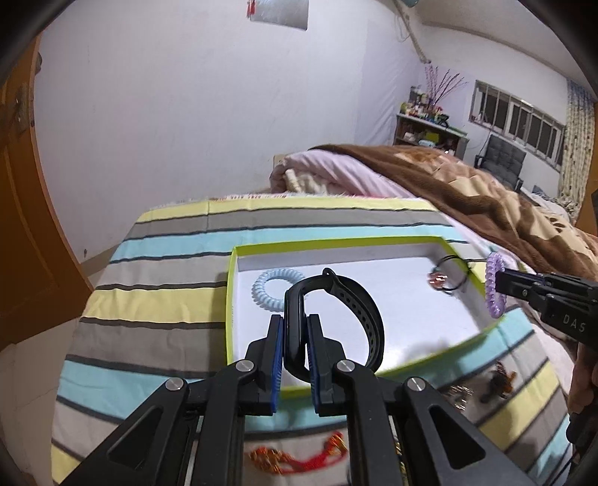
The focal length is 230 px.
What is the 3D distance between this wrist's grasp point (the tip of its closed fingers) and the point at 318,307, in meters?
0.092

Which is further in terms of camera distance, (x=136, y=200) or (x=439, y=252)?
(x=136, y=200)

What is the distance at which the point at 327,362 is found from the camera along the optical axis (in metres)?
0.080

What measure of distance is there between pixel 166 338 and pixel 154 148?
1087 millimetres

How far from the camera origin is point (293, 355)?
101mm

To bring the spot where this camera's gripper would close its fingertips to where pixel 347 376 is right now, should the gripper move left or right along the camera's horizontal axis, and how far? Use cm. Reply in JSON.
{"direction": "right", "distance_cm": 1.8}

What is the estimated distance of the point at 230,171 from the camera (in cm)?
122.2

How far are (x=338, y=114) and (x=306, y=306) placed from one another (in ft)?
5.591

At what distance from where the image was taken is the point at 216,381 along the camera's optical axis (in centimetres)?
6.5

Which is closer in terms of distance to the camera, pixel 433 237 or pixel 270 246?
pixel 270 246

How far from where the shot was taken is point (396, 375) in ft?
0.530

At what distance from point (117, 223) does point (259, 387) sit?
4.248 feet

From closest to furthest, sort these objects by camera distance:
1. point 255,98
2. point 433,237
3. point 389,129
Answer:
point 433,237
point 255,98
point 389,129

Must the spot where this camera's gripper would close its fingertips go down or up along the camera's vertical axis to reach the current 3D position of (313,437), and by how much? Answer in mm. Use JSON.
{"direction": "down", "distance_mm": 92}

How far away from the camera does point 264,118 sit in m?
1.142

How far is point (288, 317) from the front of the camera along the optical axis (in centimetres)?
11.4

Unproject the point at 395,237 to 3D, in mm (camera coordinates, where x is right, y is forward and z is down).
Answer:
(124, 269, -30)

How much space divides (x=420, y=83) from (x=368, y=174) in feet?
8.078

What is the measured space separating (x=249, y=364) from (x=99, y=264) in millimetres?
1359

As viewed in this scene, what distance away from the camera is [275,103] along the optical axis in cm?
112.1

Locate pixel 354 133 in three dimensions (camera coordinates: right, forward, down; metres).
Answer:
(0.488, 1.666, -1.071)

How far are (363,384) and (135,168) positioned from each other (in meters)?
1.235

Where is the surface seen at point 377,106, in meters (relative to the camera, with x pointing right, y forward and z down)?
(0.731, 1.641, -1.403)

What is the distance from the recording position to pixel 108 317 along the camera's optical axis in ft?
0.595

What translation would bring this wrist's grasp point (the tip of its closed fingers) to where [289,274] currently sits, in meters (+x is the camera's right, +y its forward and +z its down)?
(-0.007, 0.113, -0.021)

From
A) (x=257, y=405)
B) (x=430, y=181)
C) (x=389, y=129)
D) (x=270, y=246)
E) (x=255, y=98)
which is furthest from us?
(x=389, y=129)

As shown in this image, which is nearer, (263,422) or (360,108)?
(263,422)
